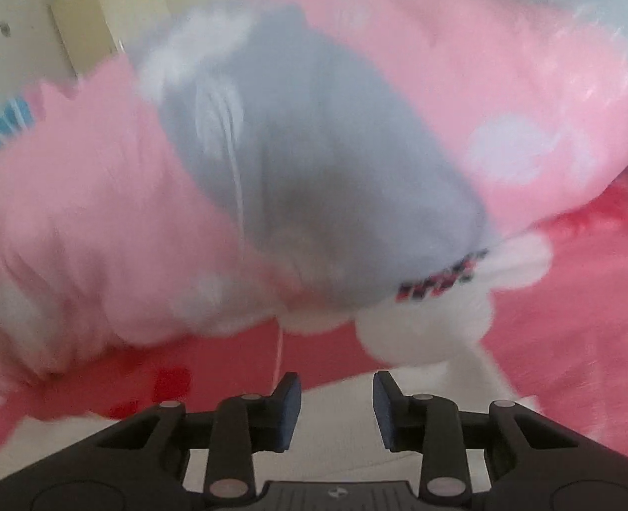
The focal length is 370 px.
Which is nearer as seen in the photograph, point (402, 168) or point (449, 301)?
point (402, 168)

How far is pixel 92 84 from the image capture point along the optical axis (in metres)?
0.260

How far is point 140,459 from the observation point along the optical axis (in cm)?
5.9

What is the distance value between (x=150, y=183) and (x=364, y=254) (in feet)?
0.491

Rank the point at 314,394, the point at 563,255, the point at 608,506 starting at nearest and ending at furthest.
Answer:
1. the point at 608,506
2. the point at 314,394
3. the point at 563,255

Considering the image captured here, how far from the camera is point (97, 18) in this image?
1562mm

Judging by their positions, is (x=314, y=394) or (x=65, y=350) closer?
(x=314, y=394)

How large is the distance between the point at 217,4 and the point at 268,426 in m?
0.379

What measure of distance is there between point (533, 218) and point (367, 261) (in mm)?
140

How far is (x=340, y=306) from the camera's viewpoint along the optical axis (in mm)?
294

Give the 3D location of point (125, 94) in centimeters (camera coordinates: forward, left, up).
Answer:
(23.1, 14.1, 12.2)

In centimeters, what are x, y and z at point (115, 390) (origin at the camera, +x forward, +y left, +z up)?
(30.9, 19.9, -12.8)

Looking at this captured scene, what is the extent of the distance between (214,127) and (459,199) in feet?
0.522

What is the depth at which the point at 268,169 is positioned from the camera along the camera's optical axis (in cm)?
21.6

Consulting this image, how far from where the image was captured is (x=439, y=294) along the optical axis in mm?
273

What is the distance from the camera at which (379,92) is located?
8.11 inches

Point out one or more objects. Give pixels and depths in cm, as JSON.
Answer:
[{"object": "white garment", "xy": [341, 423], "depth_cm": 18.5}, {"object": "bright pink bedspread", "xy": [615, 324], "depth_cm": 18.4}]

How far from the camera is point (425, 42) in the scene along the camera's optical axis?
0.222m
